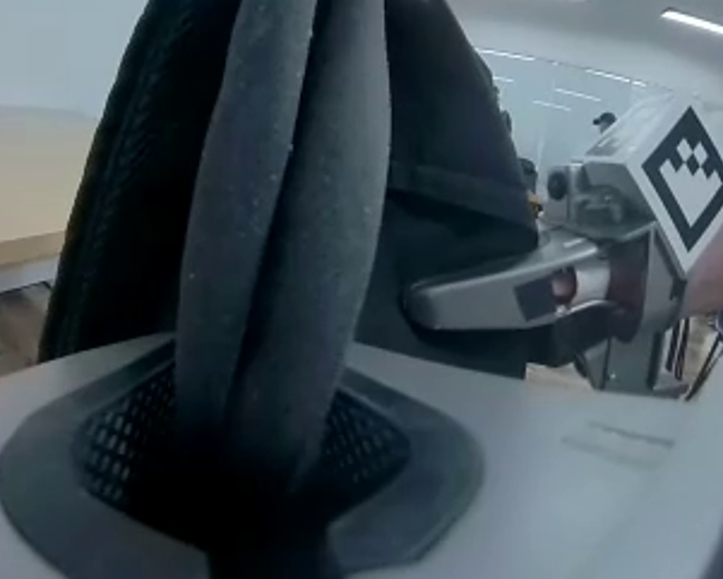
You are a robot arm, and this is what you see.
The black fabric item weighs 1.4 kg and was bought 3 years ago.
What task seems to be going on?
Two grippers seem to be handling a large black fabric item, possibly a bag.

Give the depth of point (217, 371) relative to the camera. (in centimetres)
8.0 centimetres.

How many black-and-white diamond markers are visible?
Just one

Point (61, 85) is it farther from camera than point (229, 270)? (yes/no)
yes

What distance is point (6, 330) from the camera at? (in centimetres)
About 88.5 centimetres from the camera.

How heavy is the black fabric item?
The black fabric item weighs 1.4 kg.

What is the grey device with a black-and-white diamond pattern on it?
It looks like another gripper with a marker on it.

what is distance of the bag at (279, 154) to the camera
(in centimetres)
The bag at (279, 154) sits about 7.1 centimetres away.

